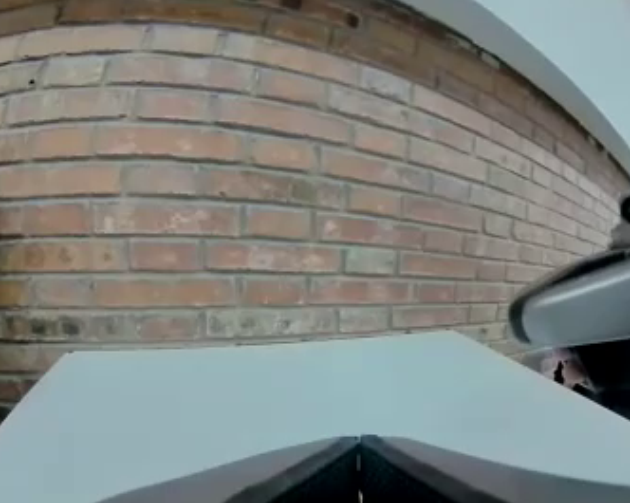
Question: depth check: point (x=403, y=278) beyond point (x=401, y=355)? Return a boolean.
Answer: true

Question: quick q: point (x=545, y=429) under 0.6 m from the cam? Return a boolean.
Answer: true

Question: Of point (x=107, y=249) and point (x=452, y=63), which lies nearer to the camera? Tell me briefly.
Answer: Point (x=107, y=249) is closest.

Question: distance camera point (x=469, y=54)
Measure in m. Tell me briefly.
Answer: Close to 0.562 m.

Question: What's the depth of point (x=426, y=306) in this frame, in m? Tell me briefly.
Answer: It's about 0.591 m away.

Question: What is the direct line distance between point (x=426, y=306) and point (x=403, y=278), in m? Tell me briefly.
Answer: I'd say 0.096 m.

